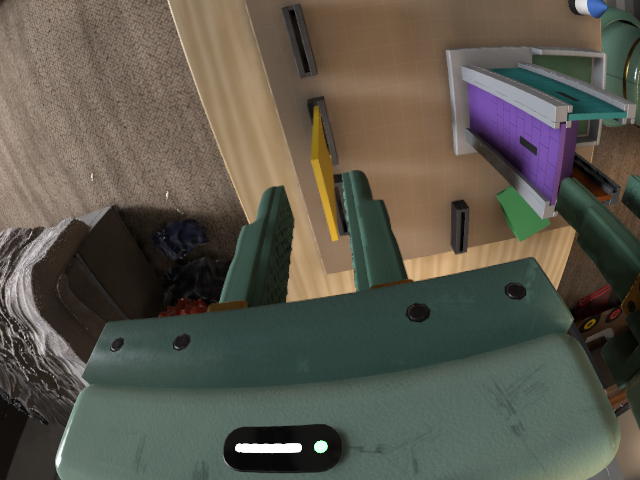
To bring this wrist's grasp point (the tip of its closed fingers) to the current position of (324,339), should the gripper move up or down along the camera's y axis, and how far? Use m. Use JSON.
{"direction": "down", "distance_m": 0.039}

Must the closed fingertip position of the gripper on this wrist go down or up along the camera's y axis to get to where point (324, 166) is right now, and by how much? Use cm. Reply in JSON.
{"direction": "up", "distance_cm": 2.7}

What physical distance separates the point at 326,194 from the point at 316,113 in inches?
4.04

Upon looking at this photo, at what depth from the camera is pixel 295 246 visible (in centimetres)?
41.1

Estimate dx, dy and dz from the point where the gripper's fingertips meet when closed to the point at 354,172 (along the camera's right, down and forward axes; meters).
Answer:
(0.016, -0.009, -0.012)

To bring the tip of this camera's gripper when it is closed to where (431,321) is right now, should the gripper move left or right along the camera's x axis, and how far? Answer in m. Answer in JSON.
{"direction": "right", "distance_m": 0.022}

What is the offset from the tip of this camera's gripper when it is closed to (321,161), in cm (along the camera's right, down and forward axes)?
(0.2, -2.7, 4.1)

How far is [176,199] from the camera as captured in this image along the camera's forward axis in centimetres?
127.7

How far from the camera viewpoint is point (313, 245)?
410 mm

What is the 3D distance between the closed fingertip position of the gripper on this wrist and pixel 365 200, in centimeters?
3.8

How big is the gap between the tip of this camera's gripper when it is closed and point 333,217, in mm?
52

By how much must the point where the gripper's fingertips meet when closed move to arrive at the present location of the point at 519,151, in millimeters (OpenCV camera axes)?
(149, -45, 52)

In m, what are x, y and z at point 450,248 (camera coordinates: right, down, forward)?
(0.169, 0.011, 0.398)

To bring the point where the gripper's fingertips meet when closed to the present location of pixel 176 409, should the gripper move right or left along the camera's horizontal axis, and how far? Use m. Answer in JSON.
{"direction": "left", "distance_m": 0.025}

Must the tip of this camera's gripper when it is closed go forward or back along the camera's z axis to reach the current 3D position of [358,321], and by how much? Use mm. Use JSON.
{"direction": "back", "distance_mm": 91}

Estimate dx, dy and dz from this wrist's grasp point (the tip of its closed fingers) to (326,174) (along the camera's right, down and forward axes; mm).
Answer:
(6, -23, 60)

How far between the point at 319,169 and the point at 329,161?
95 mm

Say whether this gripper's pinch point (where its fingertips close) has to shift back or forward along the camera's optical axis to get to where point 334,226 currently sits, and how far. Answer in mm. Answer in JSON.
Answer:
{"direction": "forward", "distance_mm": 50}

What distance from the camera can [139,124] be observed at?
1.070m

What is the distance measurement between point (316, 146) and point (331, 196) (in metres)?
0.039
